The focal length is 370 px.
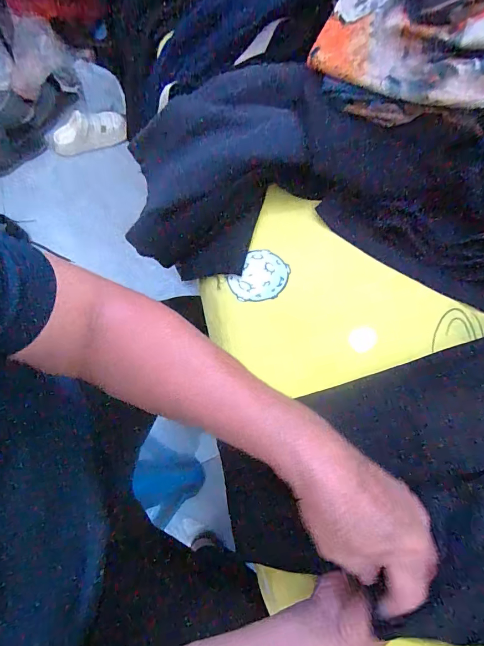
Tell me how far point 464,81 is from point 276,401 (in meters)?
0.421

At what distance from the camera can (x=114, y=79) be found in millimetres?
1441

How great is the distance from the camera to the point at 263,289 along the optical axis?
1.713ft

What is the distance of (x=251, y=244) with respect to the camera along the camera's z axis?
54.8 centimetres

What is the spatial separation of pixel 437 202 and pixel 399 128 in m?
0.100

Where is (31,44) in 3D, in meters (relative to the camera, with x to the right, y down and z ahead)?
(-0.710, -0.902, 1.382)

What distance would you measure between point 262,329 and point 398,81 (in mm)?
328

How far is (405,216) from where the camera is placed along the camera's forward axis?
517mm

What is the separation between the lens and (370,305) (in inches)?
19.47

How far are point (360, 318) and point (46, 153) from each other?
4.487 feet

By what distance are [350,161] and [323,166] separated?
3.6 cm

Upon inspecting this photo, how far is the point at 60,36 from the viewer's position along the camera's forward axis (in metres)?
1.411

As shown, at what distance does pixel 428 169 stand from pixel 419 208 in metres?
0.044

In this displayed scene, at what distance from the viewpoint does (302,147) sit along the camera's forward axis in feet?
1.795

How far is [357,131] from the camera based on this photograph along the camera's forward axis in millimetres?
508

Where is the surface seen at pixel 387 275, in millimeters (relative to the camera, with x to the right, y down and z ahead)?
(192, -53, 508)

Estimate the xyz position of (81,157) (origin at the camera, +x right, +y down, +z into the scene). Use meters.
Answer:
(-0.576, -0.560, 1.418)

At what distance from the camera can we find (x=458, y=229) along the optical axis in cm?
50.2
